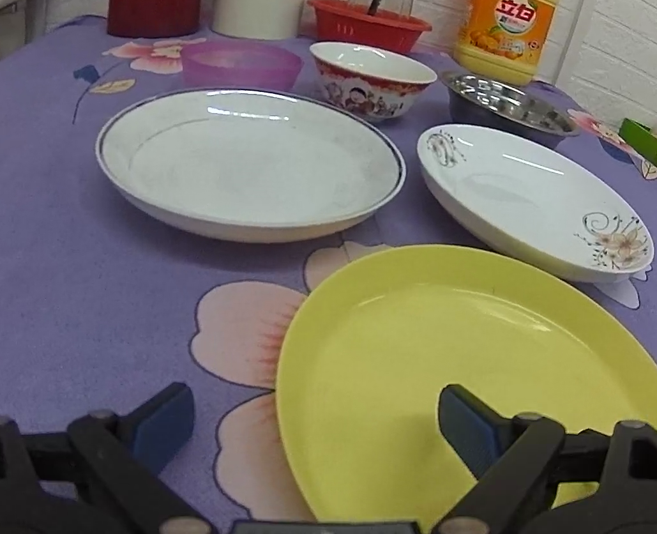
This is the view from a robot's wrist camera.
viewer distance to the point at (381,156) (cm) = 28.4
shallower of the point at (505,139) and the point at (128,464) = point at (128,464)
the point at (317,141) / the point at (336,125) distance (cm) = 1.9
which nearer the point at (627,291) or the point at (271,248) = point at (271,248)
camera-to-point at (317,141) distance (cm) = 30.8
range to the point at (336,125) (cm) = 31.5
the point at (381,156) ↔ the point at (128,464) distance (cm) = 24.3
